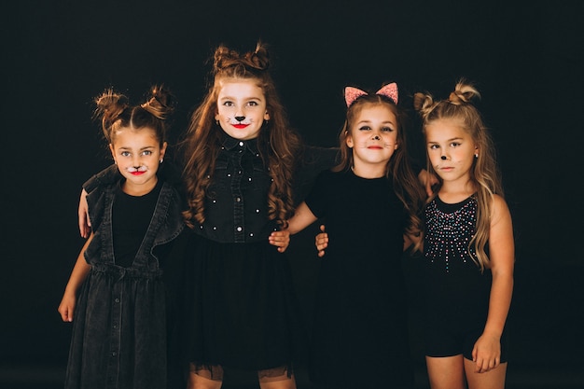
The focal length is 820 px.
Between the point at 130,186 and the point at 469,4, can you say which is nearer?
the point at 130,186

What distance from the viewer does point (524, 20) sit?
3900 mm

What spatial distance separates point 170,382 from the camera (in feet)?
10.6

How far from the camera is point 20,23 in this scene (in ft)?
13.1

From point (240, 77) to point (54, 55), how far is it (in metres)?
1.33

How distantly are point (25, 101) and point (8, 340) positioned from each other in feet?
3.99

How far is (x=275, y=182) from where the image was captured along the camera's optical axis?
3178mm

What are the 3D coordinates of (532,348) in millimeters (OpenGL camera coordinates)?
(1185, -759, -4027)

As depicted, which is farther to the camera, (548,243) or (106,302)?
(548,243)

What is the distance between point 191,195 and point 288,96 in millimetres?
1027

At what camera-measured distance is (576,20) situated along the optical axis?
389 cm

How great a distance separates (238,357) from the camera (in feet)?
10.3

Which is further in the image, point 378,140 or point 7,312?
point 7,312

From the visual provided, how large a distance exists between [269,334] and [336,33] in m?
1.59

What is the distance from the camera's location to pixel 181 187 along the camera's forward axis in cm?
325

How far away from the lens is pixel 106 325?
305 centimetres

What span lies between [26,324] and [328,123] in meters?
1.83

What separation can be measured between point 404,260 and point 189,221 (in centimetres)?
143

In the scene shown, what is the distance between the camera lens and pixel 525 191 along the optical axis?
13.1 feet

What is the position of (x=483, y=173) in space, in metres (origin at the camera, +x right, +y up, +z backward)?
(0.71, 0.08, -3.02)

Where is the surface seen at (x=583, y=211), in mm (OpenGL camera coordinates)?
(1436, -83, -4020)
